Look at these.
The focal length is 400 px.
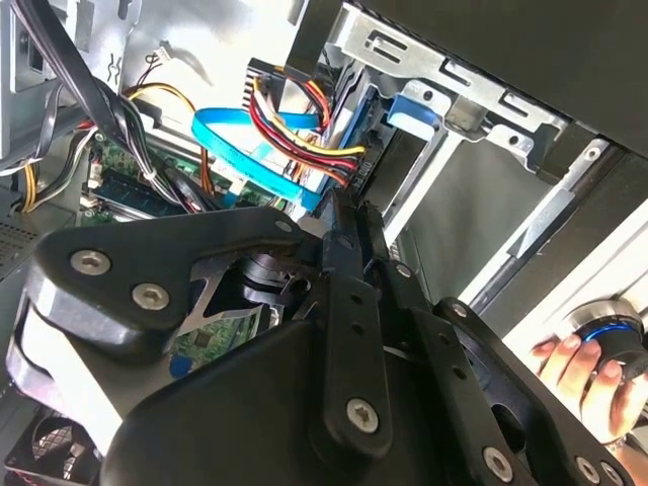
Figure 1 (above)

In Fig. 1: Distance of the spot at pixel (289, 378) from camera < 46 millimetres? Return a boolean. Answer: False
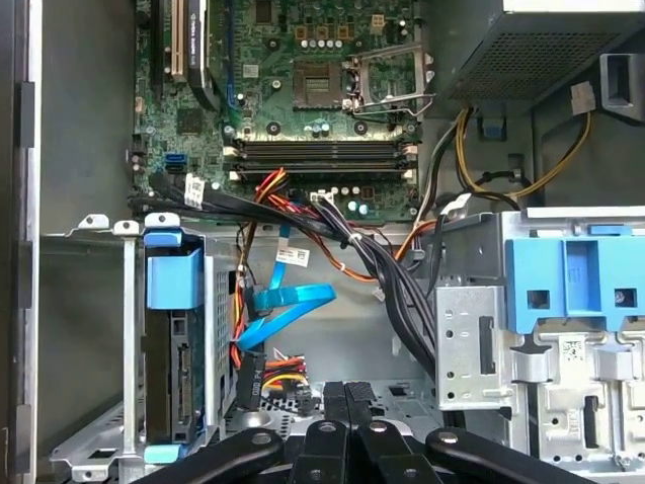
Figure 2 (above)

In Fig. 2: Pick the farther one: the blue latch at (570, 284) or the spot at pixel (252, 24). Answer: The spot at pixel (252, 24)
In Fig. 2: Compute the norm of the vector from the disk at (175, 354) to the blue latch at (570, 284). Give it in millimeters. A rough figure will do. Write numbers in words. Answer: One hundred ninety-eight millimetres
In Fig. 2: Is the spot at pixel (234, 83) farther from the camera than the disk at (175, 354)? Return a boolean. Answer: True
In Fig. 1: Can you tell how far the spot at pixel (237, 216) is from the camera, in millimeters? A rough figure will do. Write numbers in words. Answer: One hundred five millimetres
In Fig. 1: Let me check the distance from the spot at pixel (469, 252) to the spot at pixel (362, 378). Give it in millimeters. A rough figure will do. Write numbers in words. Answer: One hundred seventy-three millimetres
